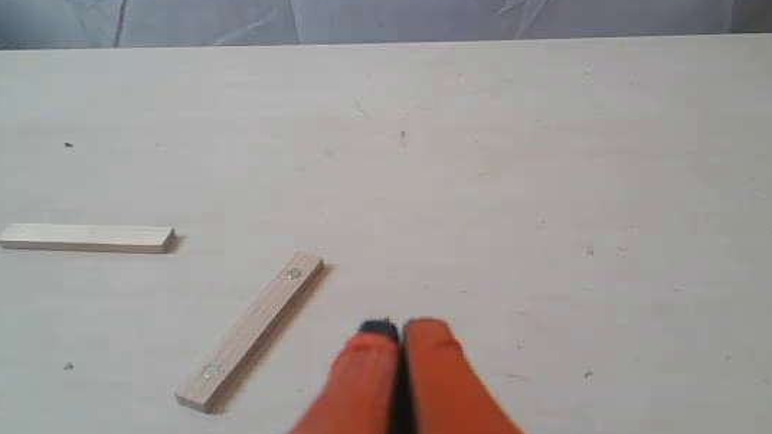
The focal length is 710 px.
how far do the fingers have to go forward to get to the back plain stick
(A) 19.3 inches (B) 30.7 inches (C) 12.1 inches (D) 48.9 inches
C
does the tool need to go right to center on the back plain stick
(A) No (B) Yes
A
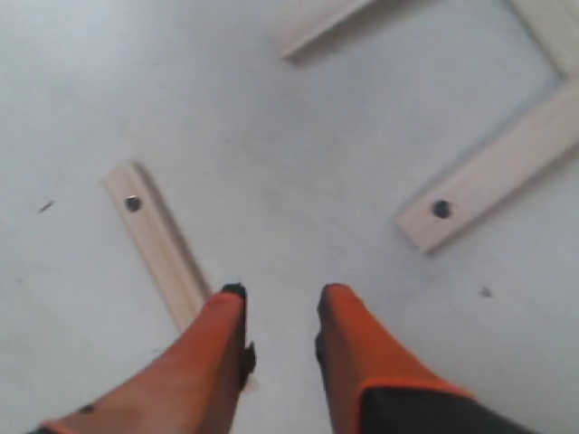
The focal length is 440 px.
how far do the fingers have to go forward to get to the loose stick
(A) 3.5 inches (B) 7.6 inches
A
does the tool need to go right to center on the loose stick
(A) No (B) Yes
A
